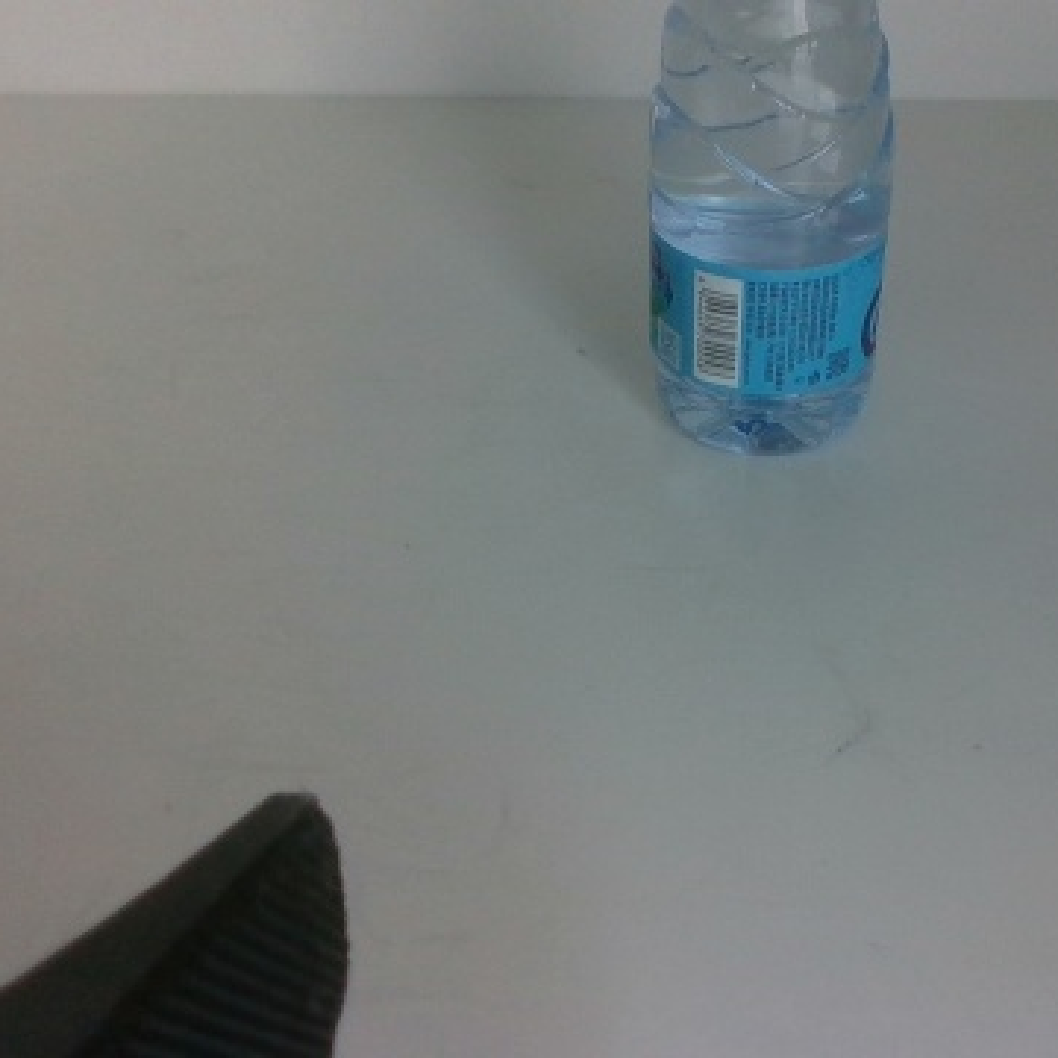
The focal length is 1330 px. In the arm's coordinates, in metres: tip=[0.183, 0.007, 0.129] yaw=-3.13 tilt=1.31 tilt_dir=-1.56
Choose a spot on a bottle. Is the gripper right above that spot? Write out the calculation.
Bottle: pixel (774, 116)
Spot straight below the gripper: below the picture
Offset right in the picture ≈ 0.016 m
Offset up in the picture ≈ 0.241 m
Picture right, in the arm's axes = (cos(yaw), sin(yaw)) = (cos(-3.13), sin(-3.13)) = (-1.000, -0.012)
Picture up, in the arm's axes = (-sin(yaw), cos(yaw)) = (0.012, -1.000)
Move = offset right × picture right + offset up × picture up = 0.016 × (-1.000, -0.012) + 0.241 × (0.012, -1.000) = (-0.013, -0.241) m
Goal = tip + move = (0.183, 0.007) + (-0.013, -0.241) = (0.170, -0.234) m
Distance to move = √((-0.013)² + (-0.241)²) = 0.241 m
Lined up (within 0.02 m)? 0.241 ≥ 0.02, so no
